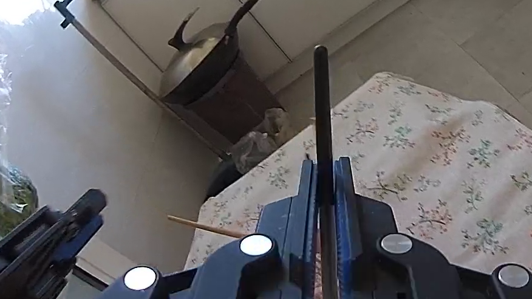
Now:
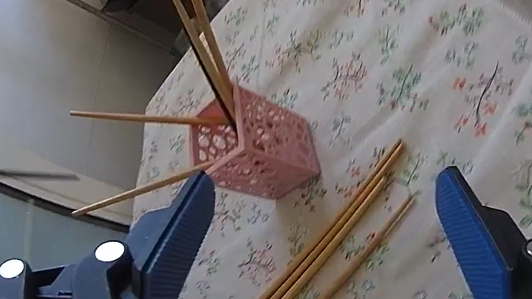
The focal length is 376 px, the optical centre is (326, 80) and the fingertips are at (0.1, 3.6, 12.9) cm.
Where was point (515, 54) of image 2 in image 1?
out of view
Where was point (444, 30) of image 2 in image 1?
[525, 186]
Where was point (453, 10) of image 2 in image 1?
out of view
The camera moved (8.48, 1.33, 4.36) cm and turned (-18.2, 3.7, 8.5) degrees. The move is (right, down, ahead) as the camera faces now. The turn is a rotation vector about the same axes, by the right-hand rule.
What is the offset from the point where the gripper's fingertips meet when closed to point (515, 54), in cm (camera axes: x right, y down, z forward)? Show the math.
Same point in image 1: out of view, so can't triangulate
Depth ≈ 27.7 cm
Right of the camera ≈ 15.4 cm
Down from the camera ≈ -2.1 cm
From the fingertips = (right, down, depth) - fingertips = (15.4, -2.1, 27.7) - (0.1, 3.6, 12.9) = (15.3, -5.7, 14.8) cm
Between the fingers? no
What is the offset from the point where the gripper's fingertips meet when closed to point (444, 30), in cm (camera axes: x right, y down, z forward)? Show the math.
Same point in image 1: (525, 186)
Lens distortion: too large to triangulate
Depth ≈ 33.1 cm
Right of the camera ≈ 10.9 cm
Down from the camera ≈ -4.6 cm
From the fingertips = (right, down, depth) - fingertips = (10.9, -4.6, 33.1) - (0.1, 3.6, 12.9) = (10.8, -8.2, 20.2) cm
Between the fingers? no
